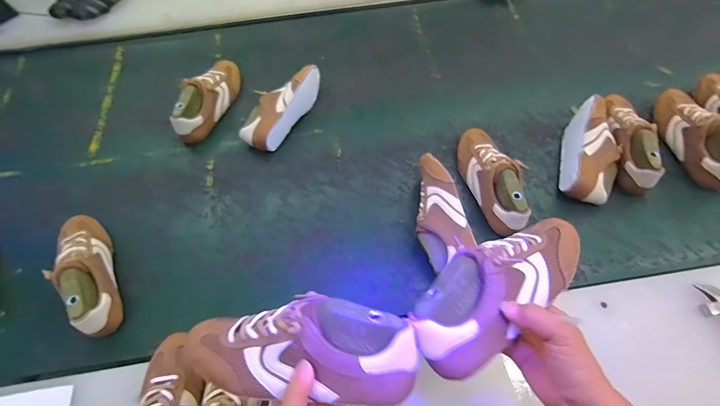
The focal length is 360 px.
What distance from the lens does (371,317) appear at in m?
0.34

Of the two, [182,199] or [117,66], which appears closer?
[182,199]

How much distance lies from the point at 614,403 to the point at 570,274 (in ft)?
0.40

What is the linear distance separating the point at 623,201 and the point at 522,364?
0.51 metres

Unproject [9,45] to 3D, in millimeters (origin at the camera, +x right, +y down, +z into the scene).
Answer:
(-918, -411, 951)

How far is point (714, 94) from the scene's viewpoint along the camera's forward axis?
2.523 feet

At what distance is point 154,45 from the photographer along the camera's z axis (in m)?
0.98

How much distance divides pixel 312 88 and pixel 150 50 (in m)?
0.50

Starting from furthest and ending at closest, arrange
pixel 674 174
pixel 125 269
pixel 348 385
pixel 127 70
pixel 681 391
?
pixel 127 70 > pixel 674 174 > pixel 125 269 > pixel 681 391 > pixel 348 385

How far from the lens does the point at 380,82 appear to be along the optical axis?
887mm

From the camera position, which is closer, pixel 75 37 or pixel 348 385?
pixel 348 385

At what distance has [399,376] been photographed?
334mm

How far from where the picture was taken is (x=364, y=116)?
83.6 cm

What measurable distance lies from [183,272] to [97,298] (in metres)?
0.13

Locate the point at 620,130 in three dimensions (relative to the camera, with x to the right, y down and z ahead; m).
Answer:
(0.515, -0.143, 0.720)

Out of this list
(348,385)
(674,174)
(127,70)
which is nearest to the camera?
(348,385)

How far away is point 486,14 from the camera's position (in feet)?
3.21

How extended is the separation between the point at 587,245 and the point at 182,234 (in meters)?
0.74

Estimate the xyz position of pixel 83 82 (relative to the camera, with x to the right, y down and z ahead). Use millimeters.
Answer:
(-693, -301, 910)

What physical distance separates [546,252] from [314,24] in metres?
0.87

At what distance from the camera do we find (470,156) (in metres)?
0.72

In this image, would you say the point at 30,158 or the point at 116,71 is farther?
the point at 116,71

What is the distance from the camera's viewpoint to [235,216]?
699 mm
